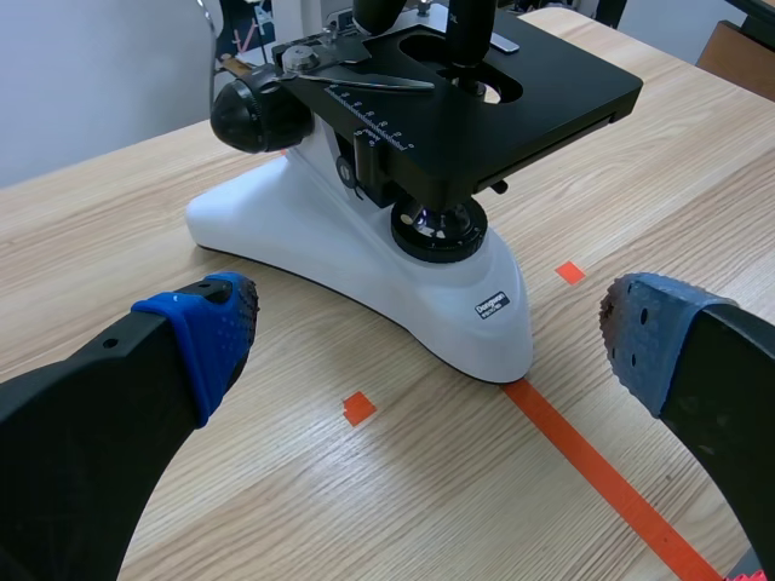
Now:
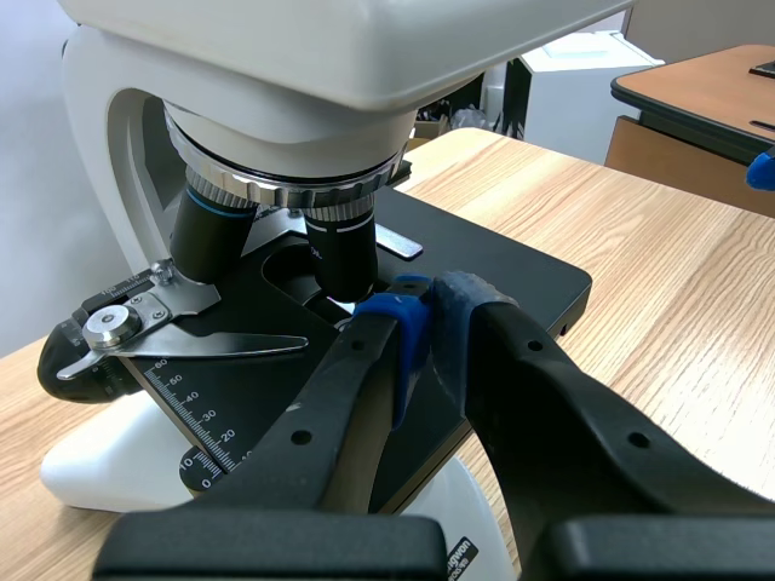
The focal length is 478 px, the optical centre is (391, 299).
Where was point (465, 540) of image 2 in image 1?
[501, 293]
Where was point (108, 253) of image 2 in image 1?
[185, 98]
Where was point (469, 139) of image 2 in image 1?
[558, 19]
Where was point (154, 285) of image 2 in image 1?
[321, 43]
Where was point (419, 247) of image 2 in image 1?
[516, 46]
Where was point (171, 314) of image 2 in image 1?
[337, 60]
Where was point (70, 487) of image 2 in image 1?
[206, 228]
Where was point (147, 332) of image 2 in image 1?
[322, 67]
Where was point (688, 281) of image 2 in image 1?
[734, 173]
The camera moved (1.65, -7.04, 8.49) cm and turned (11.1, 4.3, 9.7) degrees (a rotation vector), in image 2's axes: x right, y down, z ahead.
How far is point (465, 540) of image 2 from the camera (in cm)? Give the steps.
In image 1: (501, 293)
Lens distortion: small
Corrected for the turn = (501, 293) rotated by (-11.1, -4.3, -9.7) degrees = (470, 370)
Disparity in y = 370 − 540 = -170 px
Pixels from centre = 370 − 299 = 71 px
Depth = (focal length × move down − pixels from centre × move ahead) ÷ disparity = (478 × (-7.04) − 71 × 8.49) ÷ (-170) = (-3365.12 − 602.79) ÷ (-170) = -3967.91 ÷ (-170) = 23.3 cm
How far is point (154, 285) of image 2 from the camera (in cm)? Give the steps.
In image 1: (321, 43)
Lens distortion: small
Corrected for the turn = (321, 43) rotated by (-11.1, -4.3, -9.7) degrees = (258, 166)
Disparity in y = 166 − 285 = -119 px
Pixels from centre = 166 − 299 = -133 px
Depth = (focal length × move down − pixels from centre × move ahead) ÷ disparity = (478 × (-7.04) − (-133) × 8.49) ÷ (-119) = (-3365.12 − (-1129.17)) ÷ (-119) = -2235.95 ÷ (-119) = 18.8 cm
